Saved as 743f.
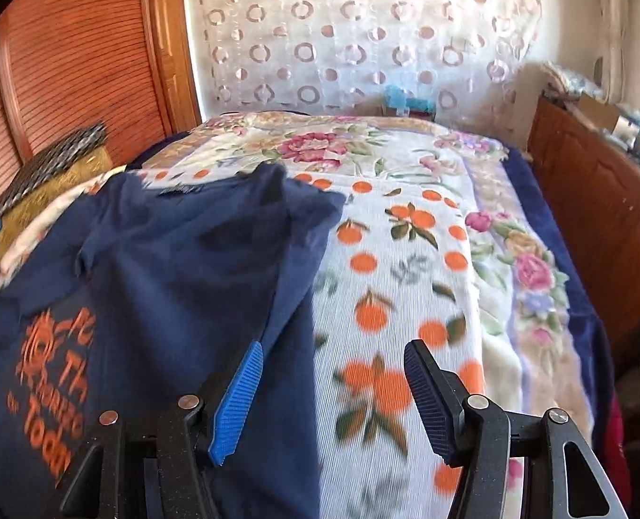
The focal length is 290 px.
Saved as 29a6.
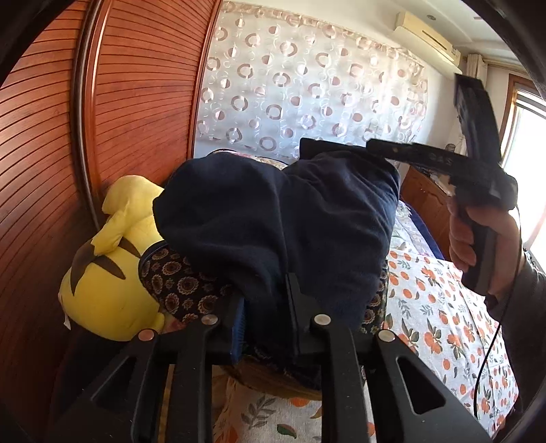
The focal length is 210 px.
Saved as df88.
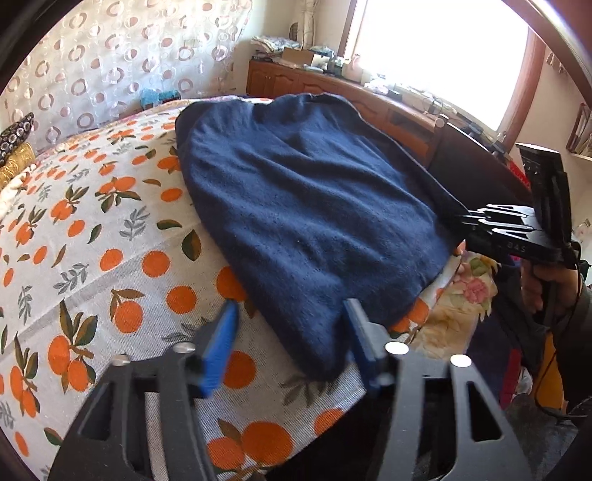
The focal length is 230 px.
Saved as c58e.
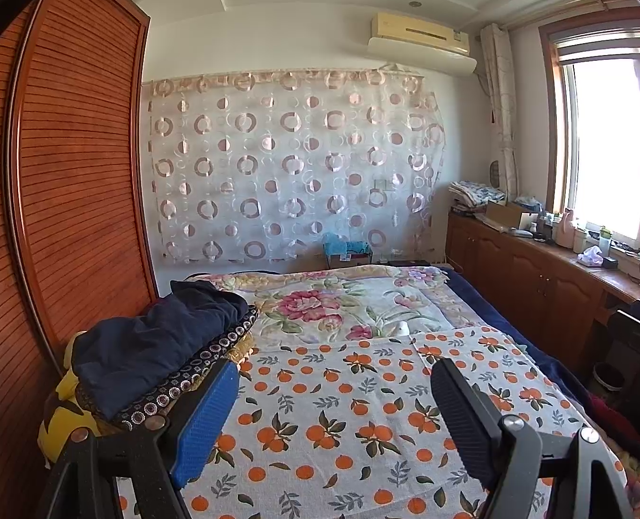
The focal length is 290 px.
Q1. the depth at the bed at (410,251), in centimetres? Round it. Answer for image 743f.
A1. Close to 23cm.

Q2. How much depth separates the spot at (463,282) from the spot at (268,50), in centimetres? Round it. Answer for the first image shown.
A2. The spot at (268,50) is 138cm farther back.

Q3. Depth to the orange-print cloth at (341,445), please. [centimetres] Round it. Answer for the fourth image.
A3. I'd say 30cm.

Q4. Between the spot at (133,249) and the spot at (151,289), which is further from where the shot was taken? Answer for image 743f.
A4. Farther: the spot at (133,249)

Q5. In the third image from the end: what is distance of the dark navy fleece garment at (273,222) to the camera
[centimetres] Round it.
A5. Close to 13cm.

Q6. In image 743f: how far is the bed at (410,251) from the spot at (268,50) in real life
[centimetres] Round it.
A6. Roughly 199cm.

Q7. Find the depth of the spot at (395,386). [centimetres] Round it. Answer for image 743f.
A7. Close to 16cm.

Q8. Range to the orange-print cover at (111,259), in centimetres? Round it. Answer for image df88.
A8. I'd say 12cm.

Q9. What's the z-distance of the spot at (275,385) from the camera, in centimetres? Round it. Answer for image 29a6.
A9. Looks like 11cm.

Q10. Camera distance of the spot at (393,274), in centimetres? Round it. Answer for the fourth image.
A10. Its depth is about 155cm.

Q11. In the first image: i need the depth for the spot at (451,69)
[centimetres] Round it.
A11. I'd say 140cm.

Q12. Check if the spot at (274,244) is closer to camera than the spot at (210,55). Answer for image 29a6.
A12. Yep.

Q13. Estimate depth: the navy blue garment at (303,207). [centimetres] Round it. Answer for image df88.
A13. Its depth is about 16cm.

